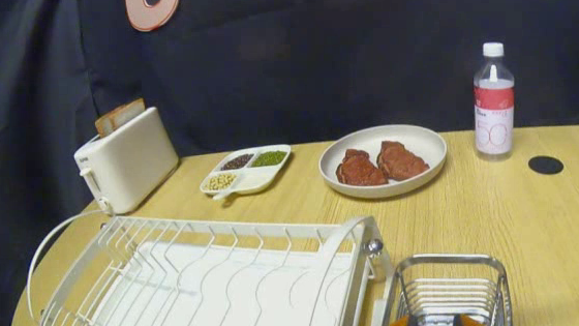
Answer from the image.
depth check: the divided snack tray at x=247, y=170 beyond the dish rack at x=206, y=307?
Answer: Yep
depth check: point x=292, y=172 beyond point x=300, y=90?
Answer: Nope
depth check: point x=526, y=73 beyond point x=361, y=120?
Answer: Nope
